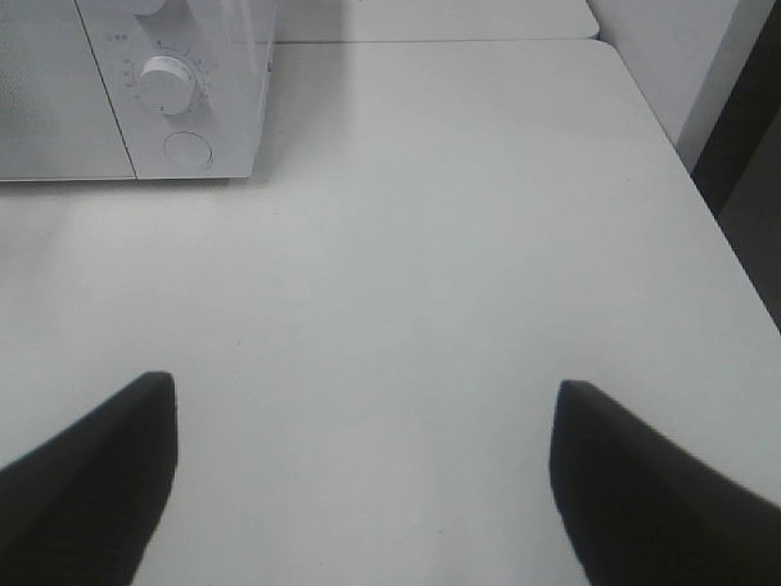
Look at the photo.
Distance from the fingertips to the microwave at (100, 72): 40.2 cm.
